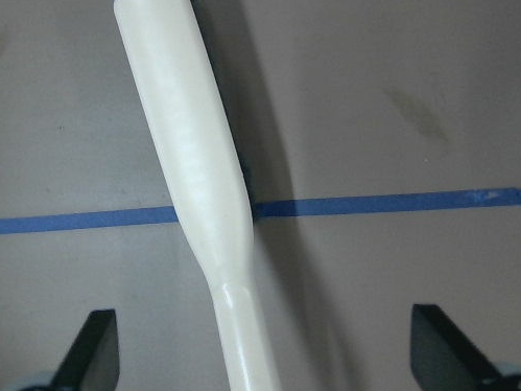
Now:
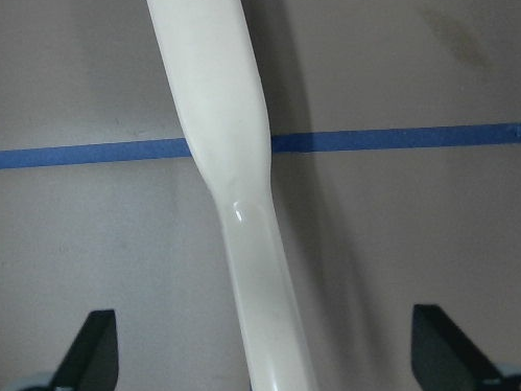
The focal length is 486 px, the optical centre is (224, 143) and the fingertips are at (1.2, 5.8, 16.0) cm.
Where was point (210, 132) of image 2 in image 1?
[200, 225]
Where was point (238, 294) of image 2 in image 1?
[226, 360]
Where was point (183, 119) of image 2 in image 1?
[177, 210]
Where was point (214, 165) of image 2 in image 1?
[205, 252]
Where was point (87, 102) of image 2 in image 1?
[96, 175]
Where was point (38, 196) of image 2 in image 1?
[57, 255]
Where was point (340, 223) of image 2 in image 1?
[321, 278]
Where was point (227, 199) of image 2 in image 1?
[217, 281]
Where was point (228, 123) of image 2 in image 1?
[215, 217]
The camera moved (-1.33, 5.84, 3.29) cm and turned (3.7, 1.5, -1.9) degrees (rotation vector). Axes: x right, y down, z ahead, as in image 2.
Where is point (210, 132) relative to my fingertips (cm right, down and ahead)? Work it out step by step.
Same point in image 1: (200, 225)
Lens distortion: small
Without the rotation = (200, 225) rotated by (-3.7, -1.5, 1.9) degrees = (184, 257)
Shift in y = 257 - 132 = 125 px
Pixels from centre = 257 - 143 = 114 px
Depth = (focal length × move down - pixels from centre × move ahead) / shift = (486 × 5.84 - 114 × 3.29) / 125 = (2838.24 - 375.06) / 125 = 2463.18 / 125 = 19.7 cm
Right of the camera = (x - centre x) × depth / focal length = (210 - 224) × 19.7 / 486 = -0.6 cm
Down from the camera = (y - centre y) × depth / focal length = (132 - 143) × 19.7 / 486 = -0.4 cm
From the fingertips = (right, down, depth) - fingertips = (-0.6, -0.4, 19.7) - (1.2, 5.8, 16.0) = (-1.8, -6.2, 3.7) cm
Would the fingertips close on that exact spot? no
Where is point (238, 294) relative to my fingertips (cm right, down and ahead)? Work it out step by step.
Same point in image 1: (226, 360)
Lens distortion: small
Without the rotation = (226, 360) rotated by (-3.7, -1.5, 1.9) degrees = (205, 399)
Shift in y = 399 - 294 = 105 px
Pixels from centre = 399 - 143 = 256 px
Depth = (focal length × move down - pixels from centre × move ahead) / shift = (486 × 5.84 - 256 × 3.29) / 105 = (2838.24 - 842.24) / 105 = 1996 / 105 = 19.0 cm
Right of the camera = (x - centre x) × depth / focal length = (238 - 224) × 19.0 / 486 = 0.5 cm
Down from the camera = (y - centre y) × depth / focal length = (294 - 143) × 19.0 / 486 = 5.9 cm
From the fingertips = (right, down, depth) - fingertips = (0.5, 5.9, 19.0) - (1.2, 5.8, 16.0) = (-0.7, 0.1, 3.0) cm
Would the fingertips close on that exact spot? no
